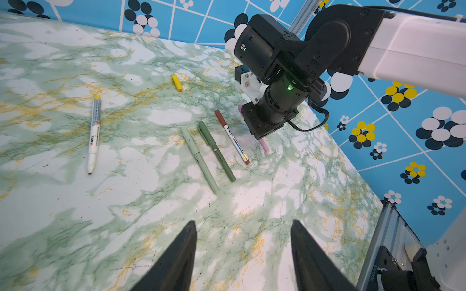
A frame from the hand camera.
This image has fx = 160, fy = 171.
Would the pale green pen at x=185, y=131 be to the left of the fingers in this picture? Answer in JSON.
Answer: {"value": true}
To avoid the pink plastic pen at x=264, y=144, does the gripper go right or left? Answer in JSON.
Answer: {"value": "left"}
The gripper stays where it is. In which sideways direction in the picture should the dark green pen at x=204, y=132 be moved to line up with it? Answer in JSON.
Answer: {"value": "right"}
